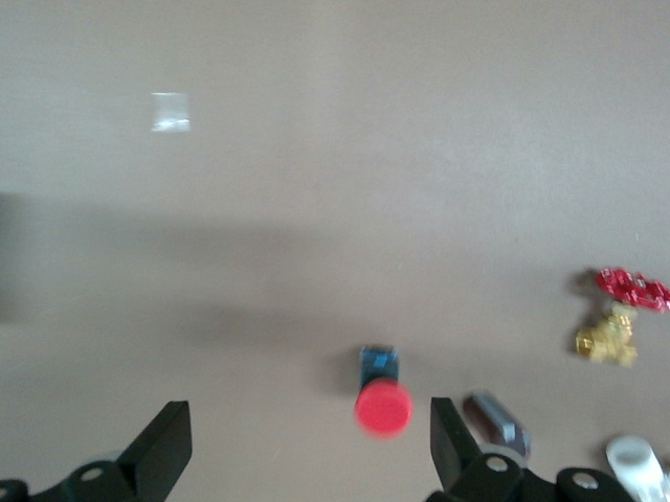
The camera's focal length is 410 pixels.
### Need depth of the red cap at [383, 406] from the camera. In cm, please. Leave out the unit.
26.9

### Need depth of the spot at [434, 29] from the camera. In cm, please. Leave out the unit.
30.2

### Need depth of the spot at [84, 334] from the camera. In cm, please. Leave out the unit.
34.2

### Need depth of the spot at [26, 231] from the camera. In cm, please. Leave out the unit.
33.0

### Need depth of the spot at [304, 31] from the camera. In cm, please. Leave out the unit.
30.4

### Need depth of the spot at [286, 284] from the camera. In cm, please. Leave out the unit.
33.3

